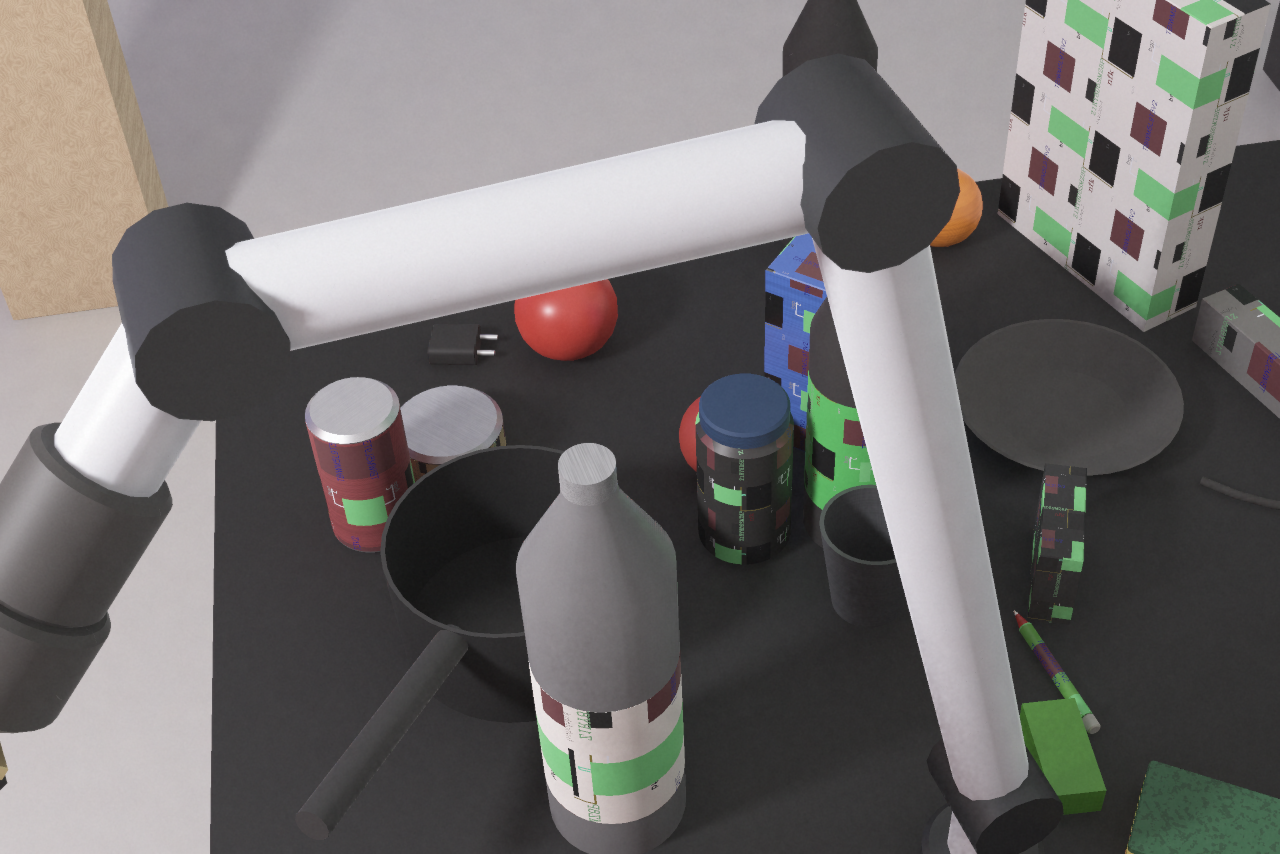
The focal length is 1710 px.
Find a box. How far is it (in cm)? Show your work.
Location: (1057, 544)
Edge pixels: (1053, 622), (1063, 465)
Span in pixels = √((1063 − 1053)² + (622 − 465)²) = 157 px
True span ≈ 11.0 cm
Distance from the camera = focal length × true span ÷ span in pixels = 1710 × 11.0 ÷ 157 = 119.8 cm
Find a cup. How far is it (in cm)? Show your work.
Location: (862, 539)
Edge pixels: (840, 492), (875, 626)
Span in pixels = √((875 − 840)² + (626 − 492)²) = 138 px
True span ≈ 9.7 cm
Distance from the camera = focal length × true span ÷ span in pixels = 1710 × 9.7 ÷ 138 = 120.2 cm
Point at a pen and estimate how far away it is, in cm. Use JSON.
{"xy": [1056, 672], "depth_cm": 114.6}
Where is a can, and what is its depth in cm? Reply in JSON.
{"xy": [450, 425], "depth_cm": 130.1}
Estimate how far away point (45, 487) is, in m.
0.621
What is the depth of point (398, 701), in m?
1.031
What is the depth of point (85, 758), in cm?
194.1
